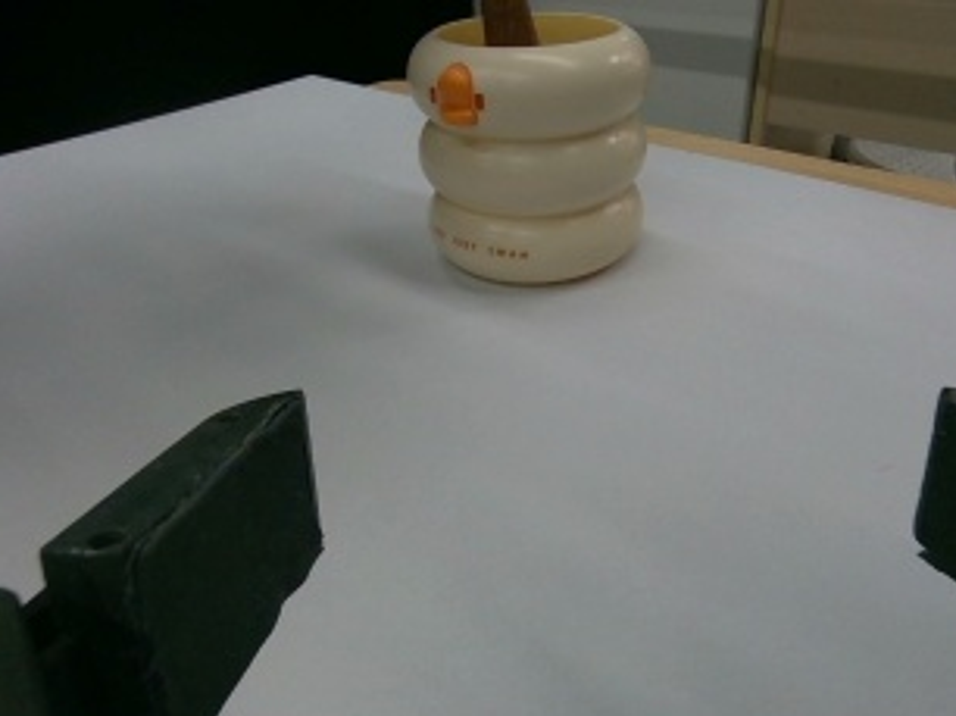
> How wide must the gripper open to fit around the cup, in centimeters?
9.7 cm
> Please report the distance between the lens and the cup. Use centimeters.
26.4 cm
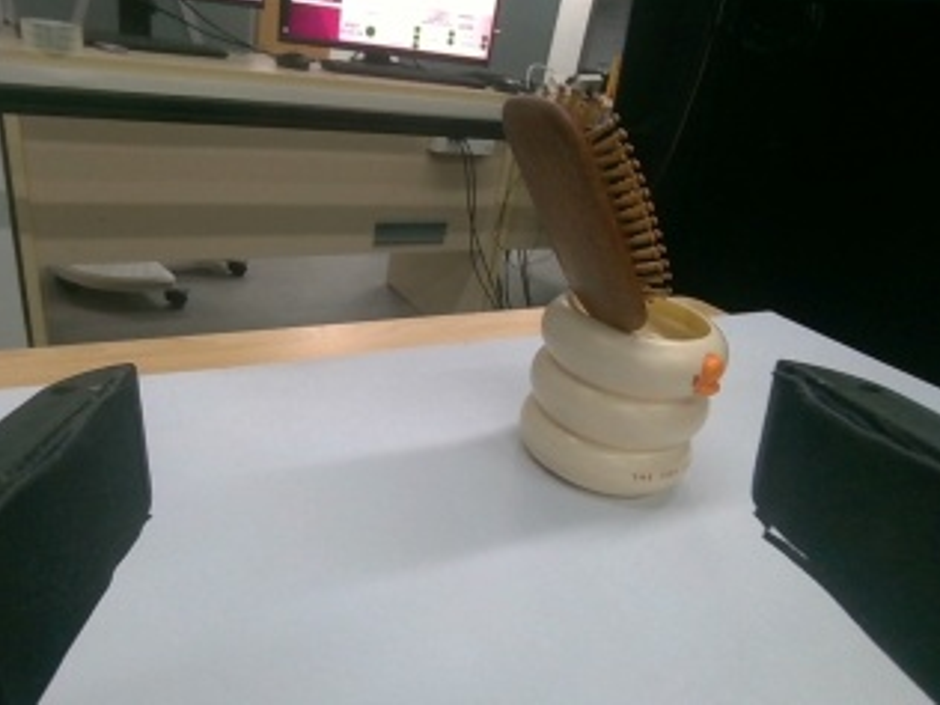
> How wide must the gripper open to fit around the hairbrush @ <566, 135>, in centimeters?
5.0 cm
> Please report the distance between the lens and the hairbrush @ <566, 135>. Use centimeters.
27.6 cm
